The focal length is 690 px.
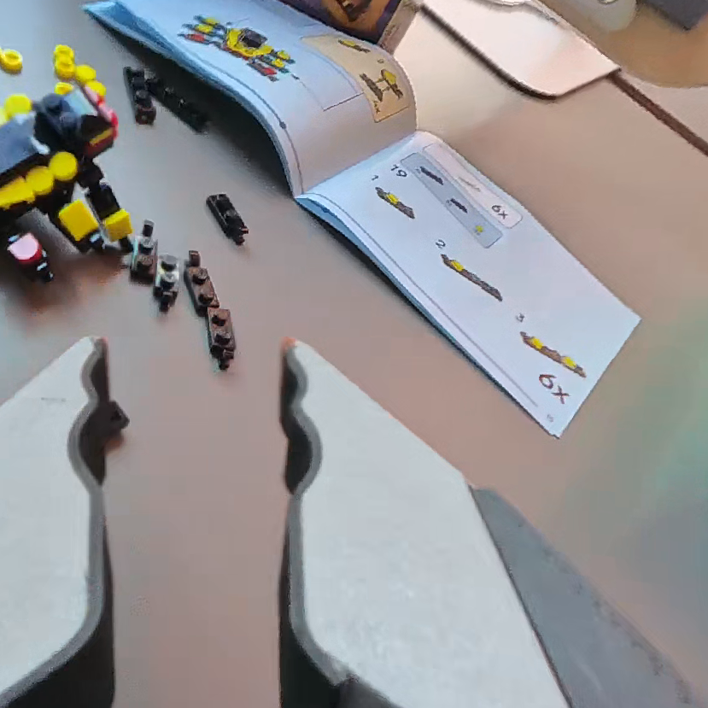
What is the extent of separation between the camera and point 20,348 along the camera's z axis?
181 mm

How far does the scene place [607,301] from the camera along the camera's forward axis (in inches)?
13.54

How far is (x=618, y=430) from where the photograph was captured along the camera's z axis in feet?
0.96

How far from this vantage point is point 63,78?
25.9 cm

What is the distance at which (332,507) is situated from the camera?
0.297ft

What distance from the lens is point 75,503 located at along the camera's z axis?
0.08m

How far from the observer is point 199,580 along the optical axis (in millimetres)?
169

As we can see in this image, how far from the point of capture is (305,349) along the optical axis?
12.9 centimetres
